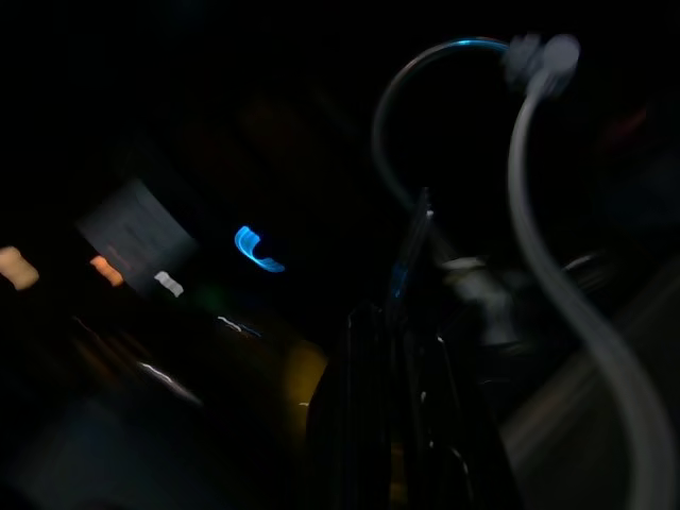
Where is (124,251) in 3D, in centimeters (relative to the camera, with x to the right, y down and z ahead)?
(-22.6, -0.2, 44.4)

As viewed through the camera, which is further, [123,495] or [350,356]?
[123,495]

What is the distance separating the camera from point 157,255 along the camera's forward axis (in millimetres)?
444

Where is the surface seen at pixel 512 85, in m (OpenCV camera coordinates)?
(0.144, -0.144, 0.368)

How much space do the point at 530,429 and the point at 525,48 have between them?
32.4 cm

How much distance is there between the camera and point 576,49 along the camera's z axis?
335mm

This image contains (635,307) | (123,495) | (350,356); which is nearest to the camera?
(350,356)

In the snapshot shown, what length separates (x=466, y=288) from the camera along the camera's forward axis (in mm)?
408

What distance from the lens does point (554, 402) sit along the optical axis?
381 millimetres

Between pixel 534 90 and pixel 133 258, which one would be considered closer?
pixel 534 90

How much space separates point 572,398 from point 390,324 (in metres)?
0.359

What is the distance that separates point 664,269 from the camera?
415 millimetres

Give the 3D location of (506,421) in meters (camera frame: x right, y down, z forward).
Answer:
(0.148, 0.153, 0.391)

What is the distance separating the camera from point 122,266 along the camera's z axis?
0.439m

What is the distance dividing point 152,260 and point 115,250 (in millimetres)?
41

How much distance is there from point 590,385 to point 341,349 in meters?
0.375

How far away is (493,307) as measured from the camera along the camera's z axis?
0.392 m

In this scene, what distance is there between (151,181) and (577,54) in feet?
1.347

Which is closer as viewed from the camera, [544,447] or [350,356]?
[350,356]

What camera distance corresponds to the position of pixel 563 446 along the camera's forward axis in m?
0.364

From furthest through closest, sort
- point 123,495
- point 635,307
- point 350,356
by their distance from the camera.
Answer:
1. point 635,307
2. point 123,495
3. point 350,356

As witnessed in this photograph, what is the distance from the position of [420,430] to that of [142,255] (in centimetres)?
43.6

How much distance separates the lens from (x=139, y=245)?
0.448m
